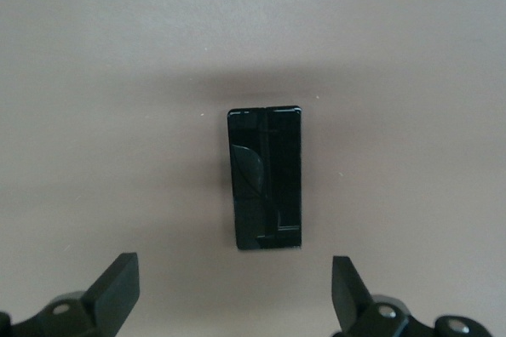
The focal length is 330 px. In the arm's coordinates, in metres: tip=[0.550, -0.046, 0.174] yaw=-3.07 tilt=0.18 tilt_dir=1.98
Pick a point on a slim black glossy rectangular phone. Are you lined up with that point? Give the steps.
Slim black glossy rectangular phone: at (264, 135)
Where the gripper would land: (237, 155)
Offset right in the picture ~ 0.028 m
Offset up in the picture ~ 0.020 m
Picture right, in the arm's axes = (cos(yaw), sin(yaw)) = (cos(-3.07), sin(-3.07)) = (-0.997, -0.072)
Picture up, in the arm's axes = (-sin(yaw), cos(yaw)) = (0.072, -0.997)
Move = offset right * picture right + offset up * picture up = 0.028 * (-0.997, -0.072) + 0.020 * (0.072, -0.997) = (-0.026, -0.022) m
Target = tip + move = (0.550, -0.046) + (-0.026, -0.022) = (0.524, -0.068) m
Length of the move = sqrt((-0.026)**2 + (-0.022)**2) = 0.034 m
Lined up (within 0.02 m)? 0.034 >= 0.02, so no
